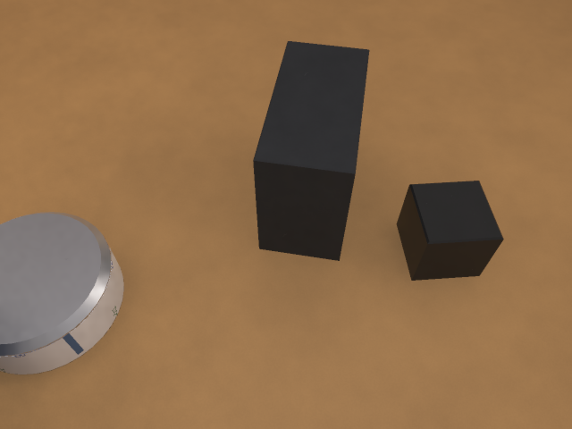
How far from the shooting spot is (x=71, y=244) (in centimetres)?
26.0

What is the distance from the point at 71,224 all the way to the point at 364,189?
185 mm

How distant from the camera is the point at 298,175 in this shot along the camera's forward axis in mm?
239

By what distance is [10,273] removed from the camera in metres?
0.249

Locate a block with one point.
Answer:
(447,230)

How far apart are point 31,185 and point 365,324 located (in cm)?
24.1

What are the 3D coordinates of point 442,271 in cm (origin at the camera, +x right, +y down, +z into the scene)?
(9.1, 3.3, 28.1)

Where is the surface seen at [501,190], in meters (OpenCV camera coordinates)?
(0.148, -0.016, 0.331)

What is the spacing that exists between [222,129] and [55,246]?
0.503 ft

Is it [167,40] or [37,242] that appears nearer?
[37,242]

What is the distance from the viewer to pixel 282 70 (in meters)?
0.277

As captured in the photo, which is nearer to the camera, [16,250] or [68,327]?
[68,327]

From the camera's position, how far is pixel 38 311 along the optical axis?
0.237m

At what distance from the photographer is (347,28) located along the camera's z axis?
0.446m

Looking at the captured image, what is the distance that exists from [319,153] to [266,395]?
126 millimetres

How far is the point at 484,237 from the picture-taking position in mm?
257

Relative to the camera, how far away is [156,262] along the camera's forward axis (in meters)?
0.295

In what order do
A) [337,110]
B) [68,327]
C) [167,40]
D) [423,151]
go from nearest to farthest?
1. [68,327]
2. [337,110]
3. [423,151]
4. [167,40]
